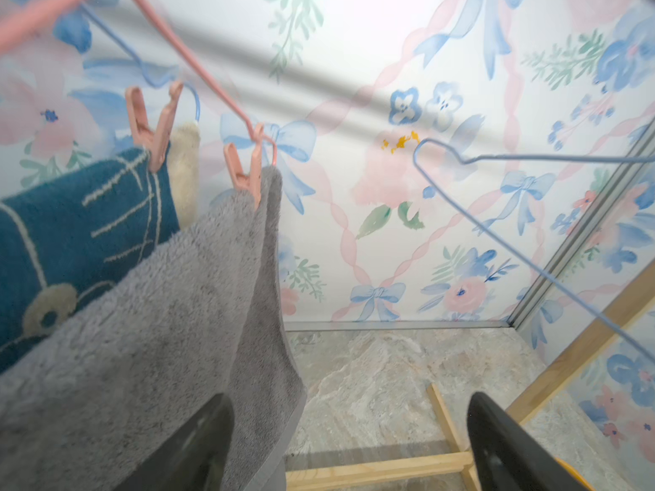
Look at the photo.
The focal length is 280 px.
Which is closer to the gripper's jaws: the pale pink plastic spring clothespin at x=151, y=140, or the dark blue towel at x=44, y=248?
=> The dark blue towel
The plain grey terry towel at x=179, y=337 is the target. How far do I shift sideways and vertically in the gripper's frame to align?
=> Left: 10.3 centimetres, then down: 3.6 centimetres
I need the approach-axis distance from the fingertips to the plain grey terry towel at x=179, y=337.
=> 6.6 centimetres
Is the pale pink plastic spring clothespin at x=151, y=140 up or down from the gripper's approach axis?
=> Up
